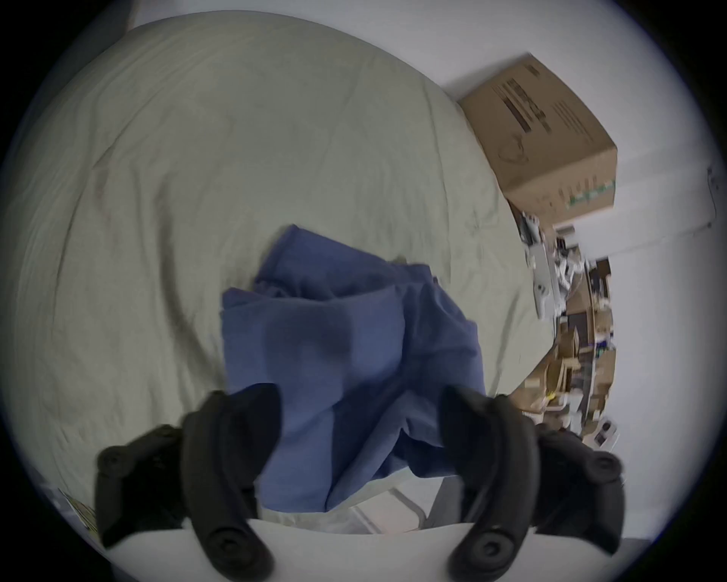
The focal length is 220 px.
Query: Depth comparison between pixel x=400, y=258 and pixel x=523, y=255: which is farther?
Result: That would be pixel x=523, y=255.
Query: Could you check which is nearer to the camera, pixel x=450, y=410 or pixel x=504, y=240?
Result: Pixel x=450, y=410 is nearer.
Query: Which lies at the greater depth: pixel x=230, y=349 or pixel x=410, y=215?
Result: That's pixel x=410, y=215.
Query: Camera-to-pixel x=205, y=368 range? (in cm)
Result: Roughly 12.6 centimeters from the viewpoint.
